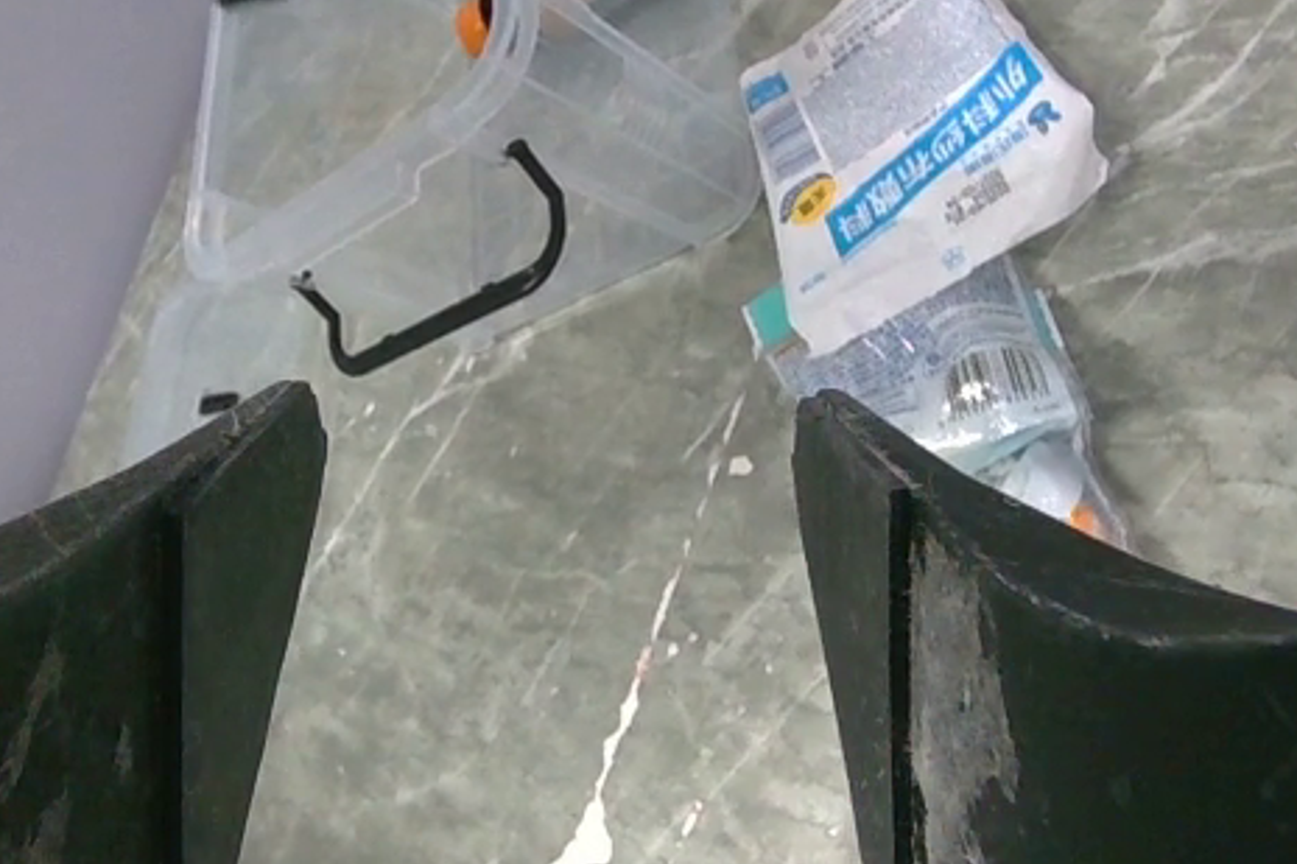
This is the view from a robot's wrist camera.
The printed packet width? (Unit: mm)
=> 90 mm.
